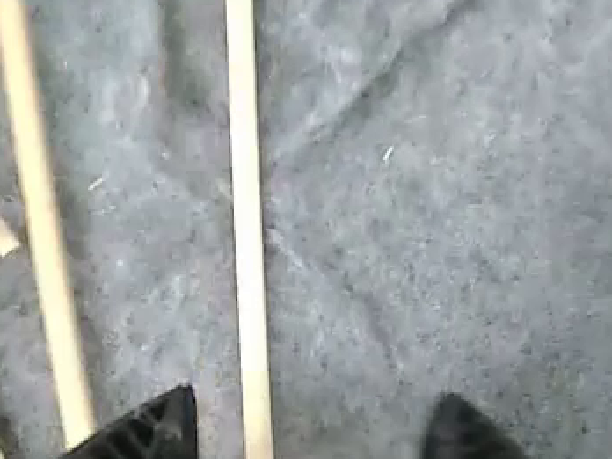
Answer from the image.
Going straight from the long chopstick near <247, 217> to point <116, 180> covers 28 mm.
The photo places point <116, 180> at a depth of 166 mm.
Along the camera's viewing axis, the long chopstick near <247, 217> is 167 mm out.
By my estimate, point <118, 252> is 165 mm from the camera.
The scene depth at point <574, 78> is 181 mm.
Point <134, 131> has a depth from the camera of 167 mm.
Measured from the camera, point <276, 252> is 168 mm away.
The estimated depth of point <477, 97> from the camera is 177 mm.
